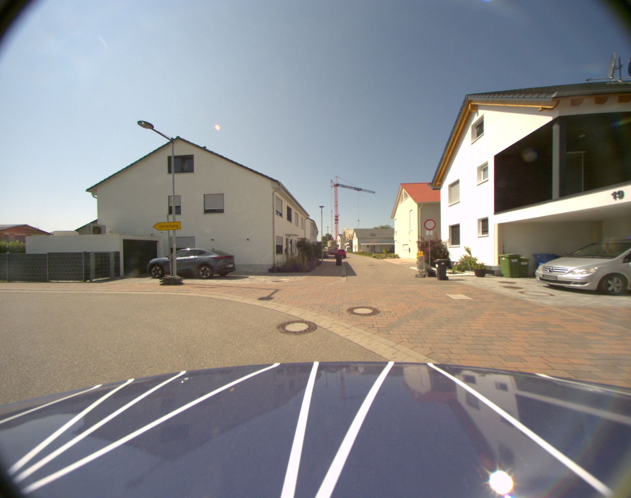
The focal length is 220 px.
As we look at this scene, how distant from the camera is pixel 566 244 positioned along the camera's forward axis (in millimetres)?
10425

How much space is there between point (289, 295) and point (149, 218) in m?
13.7

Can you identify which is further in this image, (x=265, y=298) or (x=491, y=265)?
(x=491, y=265)

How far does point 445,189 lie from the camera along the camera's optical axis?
1596 cm

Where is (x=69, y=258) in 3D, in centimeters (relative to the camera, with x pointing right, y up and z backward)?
(-1206, -34, -1079)

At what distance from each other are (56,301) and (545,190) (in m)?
20.5

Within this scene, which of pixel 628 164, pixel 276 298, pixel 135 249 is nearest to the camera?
pixel 276 298

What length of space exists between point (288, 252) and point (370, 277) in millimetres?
8771

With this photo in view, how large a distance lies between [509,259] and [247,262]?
1406 cm

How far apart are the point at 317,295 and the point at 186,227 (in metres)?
12.0

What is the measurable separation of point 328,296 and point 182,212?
12.9m

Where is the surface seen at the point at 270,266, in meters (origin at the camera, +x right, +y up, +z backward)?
(-3.03, -0.98, -14.54)

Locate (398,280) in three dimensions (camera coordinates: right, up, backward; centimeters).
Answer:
(425, -147, -1149)

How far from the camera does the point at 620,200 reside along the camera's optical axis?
19.4ft

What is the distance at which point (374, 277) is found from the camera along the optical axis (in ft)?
42.0

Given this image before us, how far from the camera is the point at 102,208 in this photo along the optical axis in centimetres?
1574

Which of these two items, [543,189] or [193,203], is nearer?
[543,189]

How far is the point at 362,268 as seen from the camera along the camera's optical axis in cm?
1840

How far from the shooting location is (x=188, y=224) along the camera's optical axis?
15054 mm

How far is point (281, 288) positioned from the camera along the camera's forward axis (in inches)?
357

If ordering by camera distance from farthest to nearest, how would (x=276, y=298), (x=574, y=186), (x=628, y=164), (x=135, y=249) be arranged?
(x=135, y=249), (x=574, y=186), (x=628, y=164), (x=276, y=298)

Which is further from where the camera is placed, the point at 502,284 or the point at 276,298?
the point at 502,284

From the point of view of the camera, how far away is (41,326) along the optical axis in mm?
5098
